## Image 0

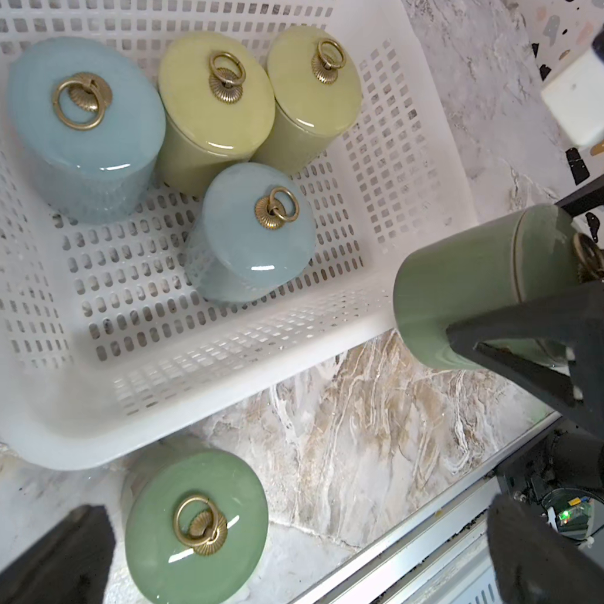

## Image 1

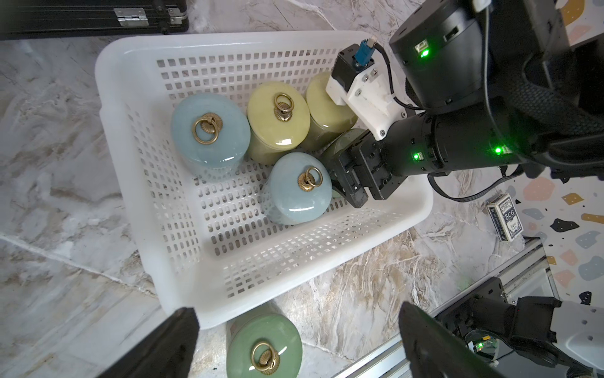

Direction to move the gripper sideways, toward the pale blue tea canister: left.
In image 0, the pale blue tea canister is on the left.
